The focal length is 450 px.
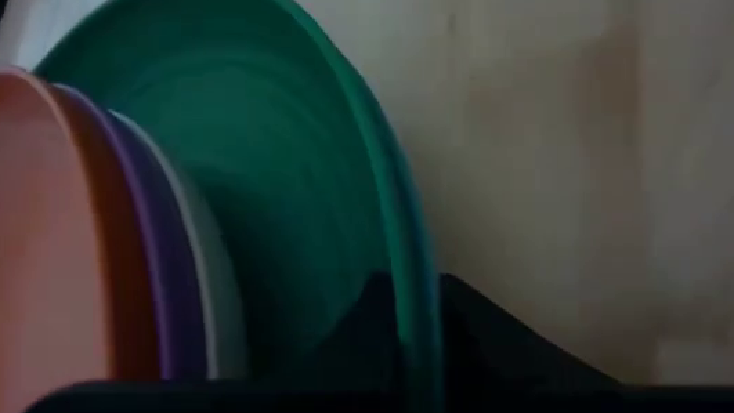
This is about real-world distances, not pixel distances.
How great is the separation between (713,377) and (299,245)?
0.336 ft

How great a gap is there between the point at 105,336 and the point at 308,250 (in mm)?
54

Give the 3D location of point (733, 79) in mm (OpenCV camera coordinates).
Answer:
(81, -28, 96)

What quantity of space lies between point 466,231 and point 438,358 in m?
0.051

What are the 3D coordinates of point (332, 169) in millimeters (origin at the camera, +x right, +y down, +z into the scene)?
(-9, -10, 125)

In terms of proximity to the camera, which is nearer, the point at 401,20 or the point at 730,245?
the point at 730,245

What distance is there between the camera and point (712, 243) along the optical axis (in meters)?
0.090

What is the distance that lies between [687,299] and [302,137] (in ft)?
0.341

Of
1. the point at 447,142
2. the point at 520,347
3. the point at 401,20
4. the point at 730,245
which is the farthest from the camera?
the point at 401,20

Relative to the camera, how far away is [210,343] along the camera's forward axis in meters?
0.105

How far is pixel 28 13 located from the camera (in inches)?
14.27

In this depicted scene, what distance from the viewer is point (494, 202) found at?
118 mm

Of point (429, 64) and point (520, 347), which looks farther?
point (429, 64)

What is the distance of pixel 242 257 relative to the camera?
0.464 ft

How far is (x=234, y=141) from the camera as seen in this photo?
0.151 meters

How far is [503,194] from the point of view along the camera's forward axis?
11.7 centimetres

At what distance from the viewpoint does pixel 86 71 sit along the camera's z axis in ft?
0.581

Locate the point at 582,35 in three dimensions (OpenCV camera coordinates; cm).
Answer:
(5.7, -4.6, 11.8)

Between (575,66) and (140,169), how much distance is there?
0.114m

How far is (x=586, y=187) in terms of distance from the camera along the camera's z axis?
0.106 metres

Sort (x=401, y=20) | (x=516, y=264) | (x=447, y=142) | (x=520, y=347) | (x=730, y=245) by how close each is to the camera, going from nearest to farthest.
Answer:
(x=520, y=347) → (x=730, y=245) → (x=516, y=264) → (x=447, y=142) → (x=401, y=20)

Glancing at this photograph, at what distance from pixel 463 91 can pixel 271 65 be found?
0.192 ft

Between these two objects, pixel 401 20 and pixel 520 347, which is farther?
pixel 401 20
